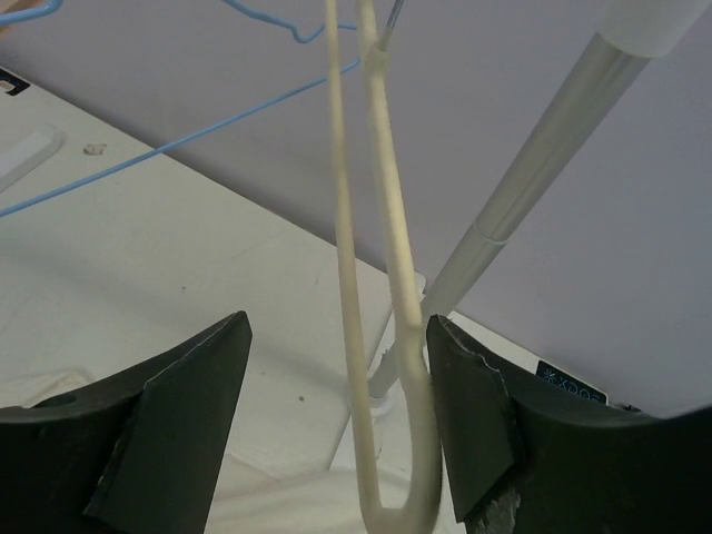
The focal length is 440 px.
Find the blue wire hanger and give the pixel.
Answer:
[131,162]

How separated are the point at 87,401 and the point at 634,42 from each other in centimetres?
17.5

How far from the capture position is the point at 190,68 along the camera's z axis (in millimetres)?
522

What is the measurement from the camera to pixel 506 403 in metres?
0.075

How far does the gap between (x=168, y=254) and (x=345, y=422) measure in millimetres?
320

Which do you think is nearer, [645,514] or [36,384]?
[645,514]

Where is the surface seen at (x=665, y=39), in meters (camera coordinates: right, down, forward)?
(0.096, -0.072, 0.133)

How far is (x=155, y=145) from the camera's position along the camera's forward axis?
2.198ft

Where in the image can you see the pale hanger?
(394, 223)

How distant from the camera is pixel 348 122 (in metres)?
0.486

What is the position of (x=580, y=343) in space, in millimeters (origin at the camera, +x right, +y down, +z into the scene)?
(302, 94, 585)

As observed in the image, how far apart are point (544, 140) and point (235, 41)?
40.6 centimetres

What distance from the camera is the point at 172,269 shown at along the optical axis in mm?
571

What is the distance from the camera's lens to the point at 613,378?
613 mm

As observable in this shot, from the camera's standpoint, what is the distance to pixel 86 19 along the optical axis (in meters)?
0.534

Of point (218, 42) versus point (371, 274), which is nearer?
point (218, 42)

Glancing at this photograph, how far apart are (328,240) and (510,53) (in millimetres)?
374

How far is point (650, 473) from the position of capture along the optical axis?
4.2 centimetres

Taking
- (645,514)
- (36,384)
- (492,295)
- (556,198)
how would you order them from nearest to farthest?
(645,514), (556,198), (36,384), (492,295)
